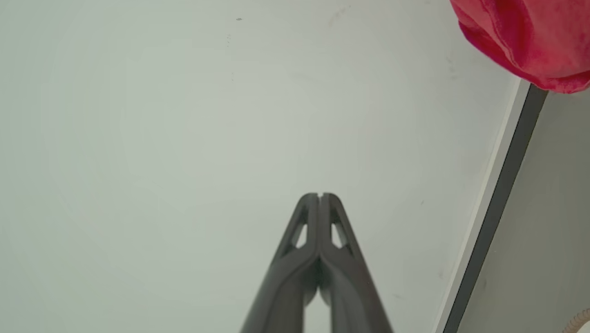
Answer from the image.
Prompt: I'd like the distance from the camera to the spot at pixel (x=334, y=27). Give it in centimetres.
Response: 58.4

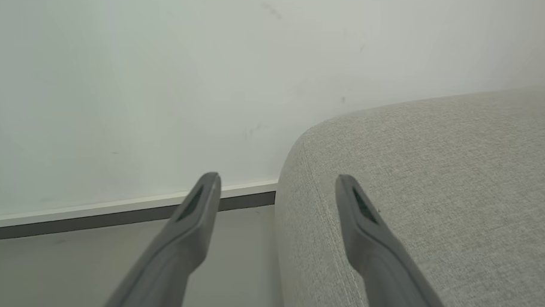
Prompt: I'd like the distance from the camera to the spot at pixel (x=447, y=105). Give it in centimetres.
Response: 31.5

